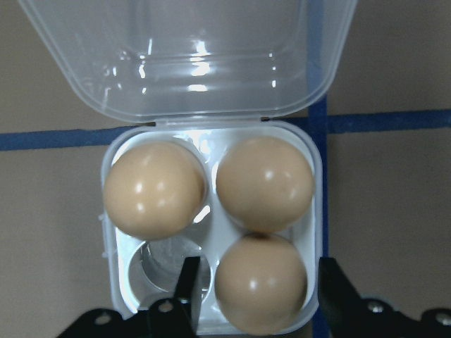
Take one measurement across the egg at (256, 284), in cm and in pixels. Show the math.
Actual size ≈ 4.0 cm
Opposite edges: (214, 282), (306, 287)
Size in the image = sqrt((306 - 214)^2 + (287 - 282)^2) = 92 px
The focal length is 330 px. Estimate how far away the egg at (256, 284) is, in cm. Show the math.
Depth = focal length * actual size / size in the image = 330 * 4.0 / 92 = 14.3 cm
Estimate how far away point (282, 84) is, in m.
0.17
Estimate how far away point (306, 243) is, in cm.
15.8
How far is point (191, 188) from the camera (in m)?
0.14
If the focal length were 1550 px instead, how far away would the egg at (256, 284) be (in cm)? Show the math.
Depth = focal length * actual size / size in the image = 1550 * 4.0 / 92 = 67.4 cm
